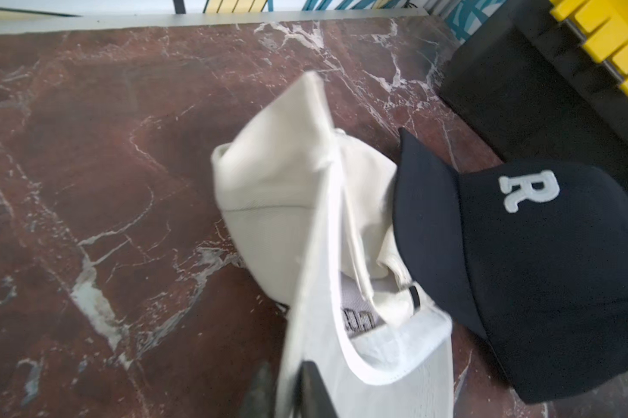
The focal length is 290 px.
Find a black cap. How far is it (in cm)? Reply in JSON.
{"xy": [531, 246], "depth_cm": 20.6}
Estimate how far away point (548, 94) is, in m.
0.328
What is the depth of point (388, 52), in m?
0.380
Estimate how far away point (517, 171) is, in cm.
23.3
